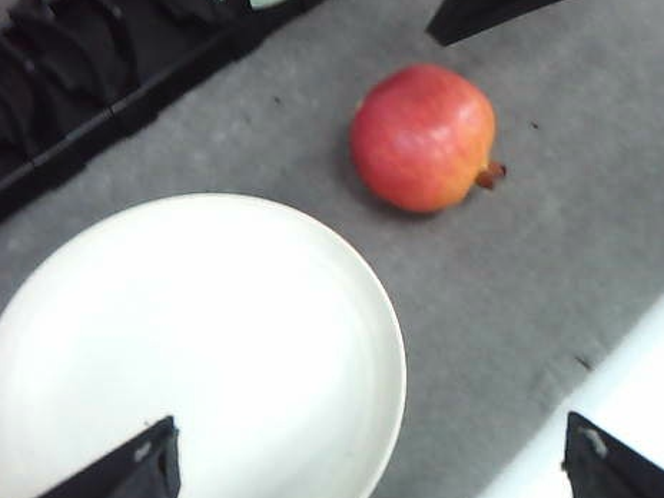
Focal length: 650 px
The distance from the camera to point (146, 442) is 0.112 m.
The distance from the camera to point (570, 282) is 0.367 m.
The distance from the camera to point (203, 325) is 0.351 m.
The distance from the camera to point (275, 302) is 0.357 m.
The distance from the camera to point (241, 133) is 0.419 m.
